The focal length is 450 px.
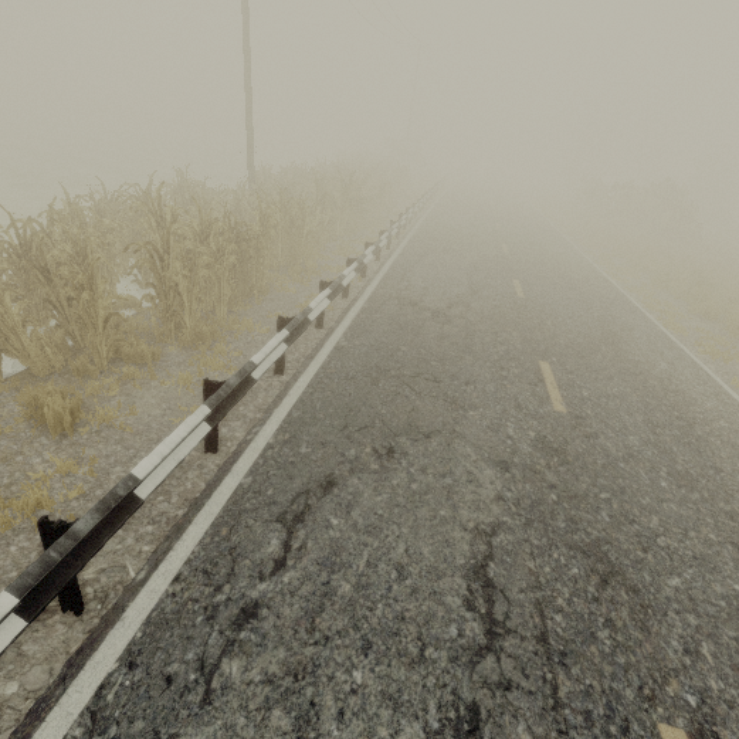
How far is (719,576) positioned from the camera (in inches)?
162

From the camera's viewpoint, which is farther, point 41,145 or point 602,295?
point 41,145

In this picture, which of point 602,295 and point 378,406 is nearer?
point 378,406

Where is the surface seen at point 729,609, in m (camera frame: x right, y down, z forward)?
(3.06, 2.04, 3.80)

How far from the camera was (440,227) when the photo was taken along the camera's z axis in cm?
2013

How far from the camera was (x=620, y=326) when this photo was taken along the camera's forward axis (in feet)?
35.7

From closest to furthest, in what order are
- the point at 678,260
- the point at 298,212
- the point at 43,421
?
the point at 43,421 < the point at 298,212 < the point at 678,260

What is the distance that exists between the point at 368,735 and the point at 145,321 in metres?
6.70

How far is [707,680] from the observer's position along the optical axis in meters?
3.19

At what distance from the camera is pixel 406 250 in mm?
15136

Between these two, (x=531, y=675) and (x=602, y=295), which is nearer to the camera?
(x=531, y=675)

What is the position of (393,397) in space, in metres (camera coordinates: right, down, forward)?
(0.33, 0.40, 6.22)

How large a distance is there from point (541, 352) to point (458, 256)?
297 inches

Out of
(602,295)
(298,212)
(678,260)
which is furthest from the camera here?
(678,260)

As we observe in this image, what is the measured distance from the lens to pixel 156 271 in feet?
22.1

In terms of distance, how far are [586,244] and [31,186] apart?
24.9 m

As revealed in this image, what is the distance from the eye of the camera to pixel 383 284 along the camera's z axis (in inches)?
442

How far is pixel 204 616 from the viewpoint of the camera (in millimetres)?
3130

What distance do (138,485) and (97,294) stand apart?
11.6 feet

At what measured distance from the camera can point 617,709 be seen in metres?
2.90

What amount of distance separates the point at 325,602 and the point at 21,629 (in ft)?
6.08
